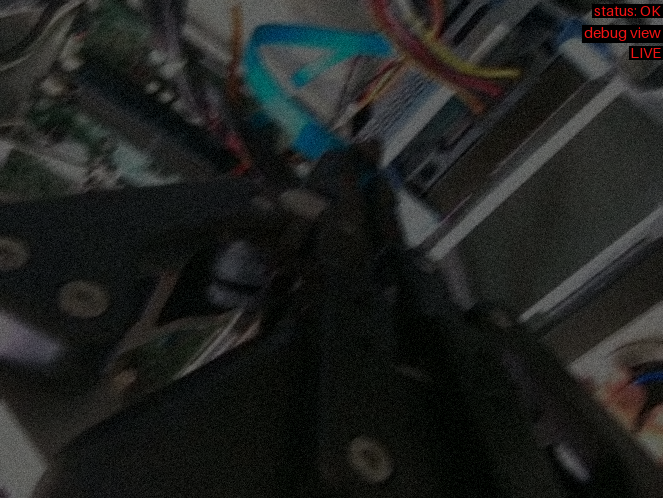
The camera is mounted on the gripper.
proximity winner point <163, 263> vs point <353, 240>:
point <163, 263>
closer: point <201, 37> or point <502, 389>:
point <502, 389>
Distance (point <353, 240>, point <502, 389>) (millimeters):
44
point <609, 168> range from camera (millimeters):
243
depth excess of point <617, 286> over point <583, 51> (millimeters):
34
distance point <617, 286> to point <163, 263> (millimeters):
163
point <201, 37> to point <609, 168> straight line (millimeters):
227
